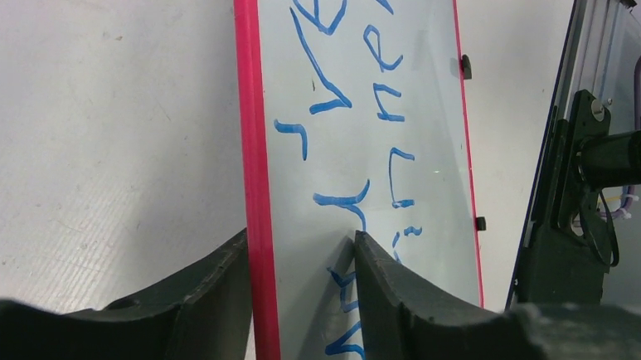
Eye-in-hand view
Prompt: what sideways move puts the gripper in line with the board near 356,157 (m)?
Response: About 0.023m right.

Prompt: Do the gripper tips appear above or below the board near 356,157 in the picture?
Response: In the picture, the gripper tips are below the board near 356,157.

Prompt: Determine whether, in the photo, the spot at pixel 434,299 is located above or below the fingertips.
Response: The spot at pixel 434,299 appears below the fingertips in the photo.

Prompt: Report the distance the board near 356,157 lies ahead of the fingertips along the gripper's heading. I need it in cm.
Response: The board near 356,157 is 3.7cm ahead.

